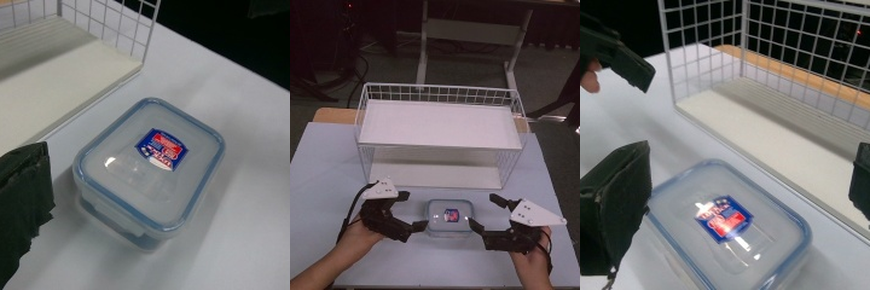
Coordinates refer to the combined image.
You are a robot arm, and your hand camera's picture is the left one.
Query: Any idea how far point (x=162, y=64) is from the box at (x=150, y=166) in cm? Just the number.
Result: 24.8
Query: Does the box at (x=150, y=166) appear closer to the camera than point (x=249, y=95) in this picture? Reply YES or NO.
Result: YES
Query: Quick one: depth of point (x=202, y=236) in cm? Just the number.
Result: 22.7
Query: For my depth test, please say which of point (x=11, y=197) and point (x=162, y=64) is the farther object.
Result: point (x=162, y=64)
